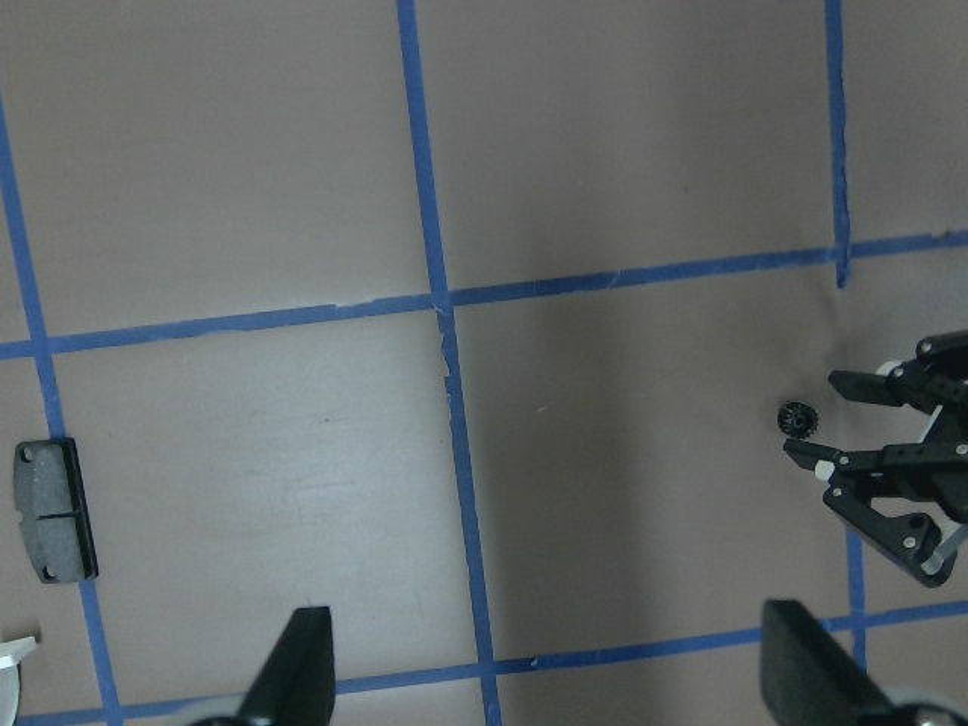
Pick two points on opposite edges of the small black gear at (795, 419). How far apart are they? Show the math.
Physical size ≈ 2.4 cm
Opposite edges: (778, 419), (817, 419)
Apparent size = 817 - 778 = 39 px
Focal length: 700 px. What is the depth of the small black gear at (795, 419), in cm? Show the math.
Distance from the camera = focal length * physical size / apparent size = 700 * 2.4 / 39 = 43.1 cm
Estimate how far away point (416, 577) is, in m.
0.441
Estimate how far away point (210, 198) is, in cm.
40.7
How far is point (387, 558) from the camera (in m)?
0.439
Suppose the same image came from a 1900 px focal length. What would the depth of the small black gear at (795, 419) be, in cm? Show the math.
Distance from the camera = focal length * physical size / apparent size = 1900 * 2.4 / 39 = 116.9 cm
